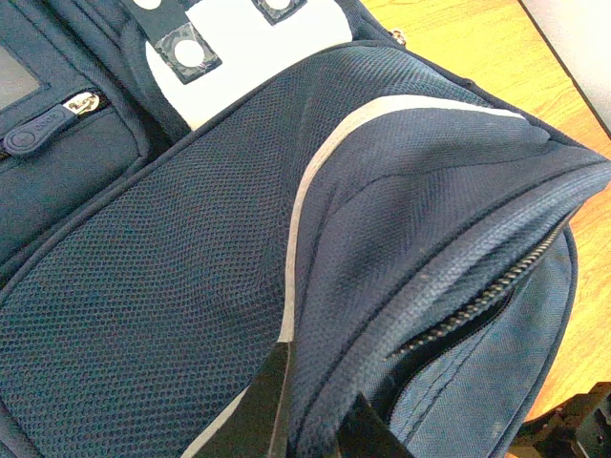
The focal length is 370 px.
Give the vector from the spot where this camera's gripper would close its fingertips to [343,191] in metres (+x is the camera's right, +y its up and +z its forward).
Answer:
(0.011, 0.046, 0.014)

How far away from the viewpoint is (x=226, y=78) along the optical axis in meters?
0.193

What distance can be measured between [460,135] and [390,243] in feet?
0.165

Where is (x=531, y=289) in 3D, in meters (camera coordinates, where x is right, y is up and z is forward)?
(0.113, -0.029, 0.182)

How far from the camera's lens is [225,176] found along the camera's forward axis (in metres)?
0.154

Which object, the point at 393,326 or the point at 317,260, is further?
the point at 317,260

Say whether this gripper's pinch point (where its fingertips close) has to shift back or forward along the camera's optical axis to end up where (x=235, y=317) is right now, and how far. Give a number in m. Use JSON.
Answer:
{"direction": "forward", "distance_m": 0.035}

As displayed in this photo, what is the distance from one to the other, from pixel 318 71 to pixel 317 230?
79 mm

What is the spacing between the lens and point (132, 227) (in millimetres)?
146

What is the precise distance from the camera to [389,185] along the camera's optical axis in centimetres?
10.1

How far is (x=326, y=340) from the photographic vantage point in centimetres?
7.5

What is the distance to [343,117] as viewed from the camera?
0.129 metres

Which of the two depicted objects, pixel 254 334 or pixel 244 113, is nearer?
pixel 254 334

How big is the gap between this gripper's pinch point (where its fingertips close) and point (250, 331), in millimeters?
38

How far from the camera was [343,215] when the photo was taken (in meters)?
0.102

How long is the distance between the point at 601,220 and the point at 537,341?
36.7 centimetres

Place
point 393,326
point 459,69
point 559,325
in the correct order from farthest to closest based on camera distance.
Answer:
point 459,69
point 559,325
point 393,326

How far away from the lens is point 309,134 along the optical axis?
13.8 centimetres

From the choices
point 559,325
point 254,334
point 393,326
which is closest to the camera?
point 393,326

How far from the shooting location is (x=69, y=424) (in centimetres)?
11.7

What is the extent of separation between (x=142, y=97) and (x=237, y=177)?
67 millimetres

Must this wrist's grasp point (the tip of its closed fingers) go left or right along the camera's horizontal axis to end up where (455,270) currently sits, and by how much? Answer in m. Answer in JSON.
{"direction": "right", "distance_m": 0.029}

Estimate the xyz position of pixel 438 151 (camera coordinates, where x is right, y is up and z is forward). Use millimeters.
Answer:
(39, 23, 107)

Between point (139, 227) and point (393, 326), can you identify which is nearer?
point (393, 326)

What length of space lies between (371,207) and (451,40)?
0.445 m

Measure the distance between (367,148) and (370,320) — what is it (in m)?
0.060

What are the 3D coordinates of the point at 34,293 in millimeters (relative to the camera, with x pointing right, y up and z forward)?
(-92, -22, 128)
